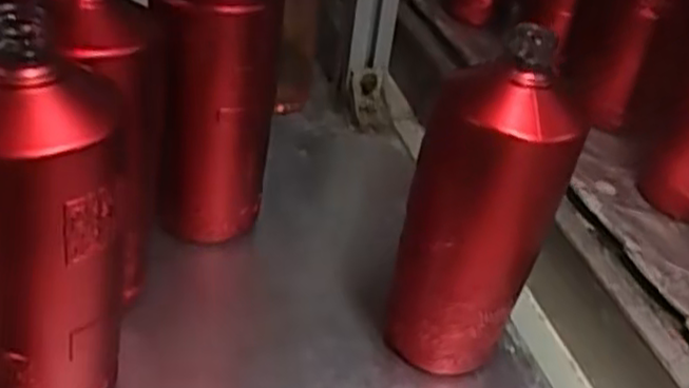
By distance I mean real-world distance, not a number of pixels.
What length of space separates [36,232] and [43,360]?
2.93 inches

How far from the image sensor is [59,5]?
0.384m

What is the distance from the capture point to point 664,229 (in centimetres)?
57.9

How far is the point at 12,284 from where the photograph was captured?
1.109ft

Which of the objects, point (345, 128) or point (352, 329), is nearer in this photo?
point (352, 329)

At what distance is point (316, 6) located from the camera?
764 mm

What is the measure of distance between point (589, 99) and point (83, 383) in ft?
1.740

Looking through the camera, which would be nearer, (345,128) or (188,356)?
(188,356)

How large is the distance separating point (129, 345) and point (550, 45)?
0.537m

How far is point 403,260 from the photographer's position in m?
0.467

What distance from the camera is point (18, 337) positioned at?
35.2 cm

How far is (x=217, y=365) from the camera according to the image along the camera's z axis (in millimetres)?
462

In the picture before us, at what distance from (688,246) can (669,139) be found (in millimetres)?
103

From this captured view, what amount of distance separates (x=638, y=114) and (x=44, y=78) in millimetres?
581

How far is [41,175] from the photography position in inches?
11.90

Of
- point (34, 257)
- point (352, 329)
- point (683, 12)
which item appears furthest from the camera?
point (683, 12)

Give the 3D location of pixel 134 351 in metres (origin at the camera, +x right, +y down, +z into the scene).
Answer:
(-0.123, 0.093, 0.461)

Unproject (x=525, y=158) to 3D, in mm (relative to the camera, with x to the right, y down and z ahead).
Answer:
(91, -18, 380)

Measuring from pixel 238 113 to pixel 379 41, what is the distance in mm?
307

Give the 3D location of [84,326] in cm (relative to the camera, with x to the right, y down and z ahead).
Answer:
(-12.1, 6.2, 36.5)

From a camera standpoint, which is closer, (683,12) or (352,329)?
(352,329)

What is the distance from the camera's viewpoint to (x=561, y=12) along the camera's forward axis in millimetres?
763

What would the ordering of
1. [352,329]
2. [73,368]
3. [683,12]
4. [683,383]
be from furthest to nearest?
[683,12], [352,329], [683,383], [73,368]
